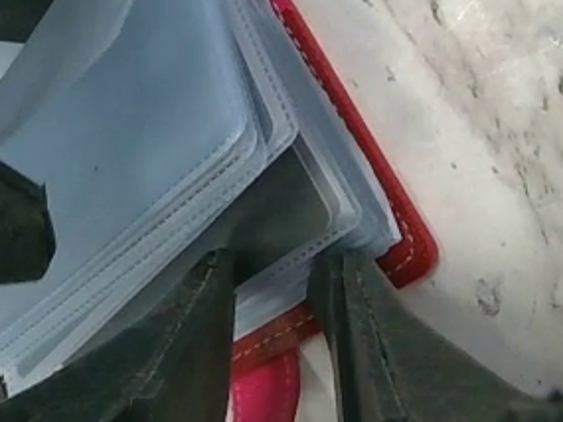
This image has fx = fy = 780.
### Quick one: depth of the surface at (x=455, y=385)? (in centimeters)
8.2 cm

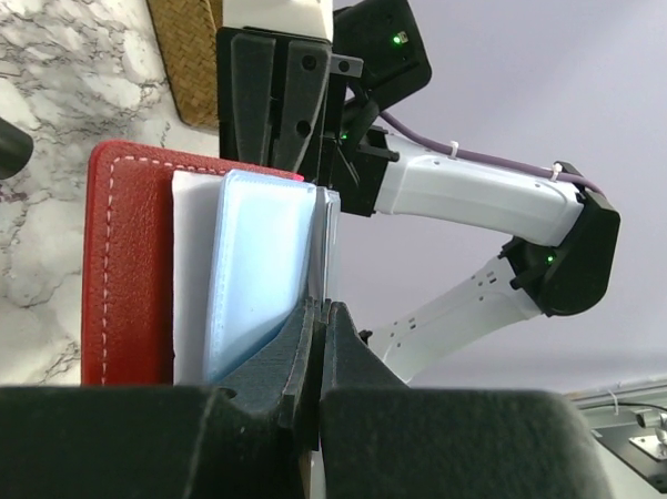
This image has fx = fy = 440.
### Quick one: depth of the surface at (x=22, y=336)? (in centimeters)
22.8 cm

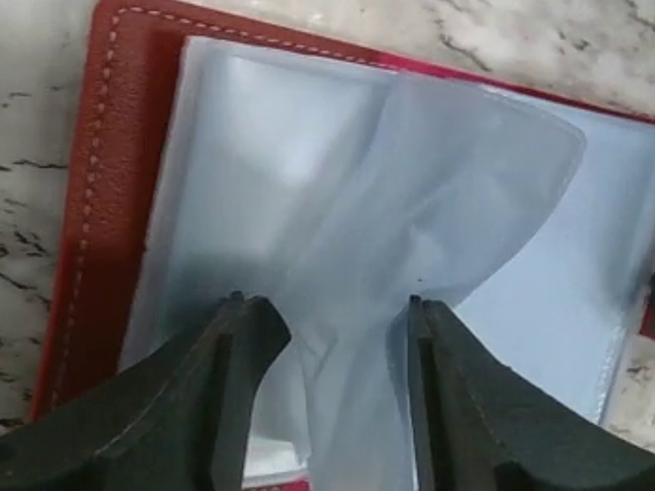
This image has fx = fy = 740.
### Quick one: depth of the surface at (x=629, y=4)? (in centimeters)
19.0 cm

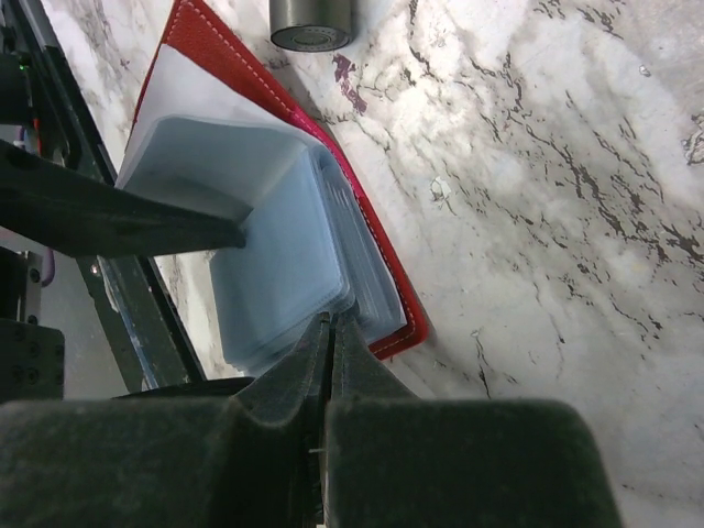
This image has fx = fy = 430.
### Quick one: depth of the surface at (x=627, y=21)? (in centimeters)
10.0 cm

